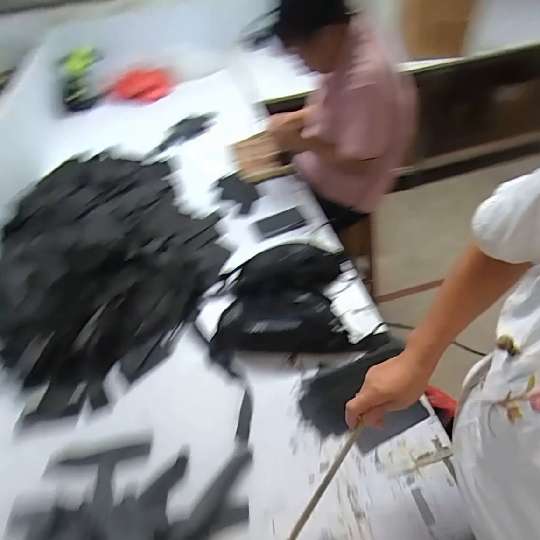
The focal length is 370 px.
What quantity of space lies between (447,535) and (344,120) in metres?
0.942

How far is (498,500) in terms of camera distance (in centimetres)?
29.9

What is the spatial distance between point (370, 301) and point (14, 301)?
83.1 centimetres

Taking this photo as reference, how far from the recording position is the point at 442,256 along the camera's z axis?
2.099 meters

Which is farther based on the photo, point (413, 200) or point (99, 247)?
point (413, 200)

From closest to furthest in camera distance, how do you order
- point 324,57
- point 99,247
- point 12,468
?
point 12,468 → point 99,247 → point 324,57

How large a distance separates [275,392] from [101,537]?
34.8cm

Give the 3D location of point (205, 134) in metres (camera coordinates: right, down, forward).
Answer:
(-0.272, -0.567, 1.545)

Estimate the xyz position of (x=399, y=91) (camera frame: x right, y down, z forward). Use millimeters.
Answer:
(389, -538, 1098)

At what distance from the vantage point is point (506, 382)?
27.3 cm

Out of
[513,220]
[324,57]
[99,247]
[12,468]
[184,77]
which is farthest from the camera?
[184,77]

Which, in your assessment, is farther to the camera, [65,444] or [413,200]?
[413,200]

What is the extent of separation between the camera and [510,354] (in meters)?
0.275

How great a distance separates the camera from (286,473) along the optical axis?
25.34 inches

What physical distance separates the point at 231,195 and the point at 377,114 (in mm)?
501

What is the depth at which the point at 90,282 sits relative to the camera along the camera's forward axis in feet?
2.858

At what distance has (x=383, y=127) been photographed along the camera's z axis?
109.1 centimetres

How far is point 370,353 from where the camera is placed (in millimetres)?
771

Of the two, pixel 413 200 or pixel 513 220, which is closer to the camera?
pixel 513 220

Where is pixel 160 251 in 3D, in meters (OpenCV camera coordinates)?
(-0.288, -0.050, 0.980)

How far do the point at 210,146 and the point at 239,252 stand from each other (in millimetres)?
740

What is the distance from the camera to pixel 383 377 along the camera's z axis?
0.521m

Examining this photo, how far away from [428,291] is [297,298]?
115.0cm
